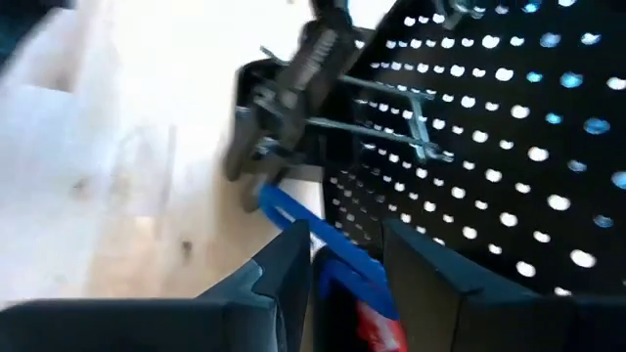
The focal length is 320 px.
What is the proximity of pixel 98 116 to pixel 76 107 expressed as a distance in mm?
19

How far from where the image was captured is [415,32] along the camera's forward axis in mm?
231

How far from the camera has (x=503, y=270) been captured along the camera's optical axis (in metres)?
0.150

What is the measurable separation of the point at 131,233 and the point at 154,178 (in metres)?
0.054

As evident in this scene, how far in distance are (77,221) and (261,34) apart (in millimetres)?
319

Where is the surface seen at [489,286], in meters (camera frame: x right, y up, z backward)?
(0.033, -0.021, -0.060)

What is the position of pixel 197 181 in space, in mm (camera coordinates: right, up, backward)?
(-120, -4, -312)

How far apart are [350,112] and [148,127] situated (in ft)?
0.652

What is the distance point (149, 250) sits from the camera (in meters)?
0.268

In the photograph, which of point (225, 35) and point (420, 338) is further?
point (225, 35)

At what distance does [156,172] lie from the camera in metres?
0.297

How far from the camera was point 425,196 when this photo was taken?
0.662 ft

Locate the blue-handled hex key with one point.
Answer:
(333, 248)

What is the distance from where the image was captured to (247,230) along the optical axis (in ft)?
1.038

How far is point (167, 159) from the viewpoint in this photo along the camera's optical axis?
12.08 inches

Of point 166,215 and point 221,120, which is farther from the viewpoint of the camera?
point 221,120

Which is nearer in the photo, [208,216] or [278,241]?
[278,241]

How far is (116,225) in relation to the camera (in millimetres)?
264
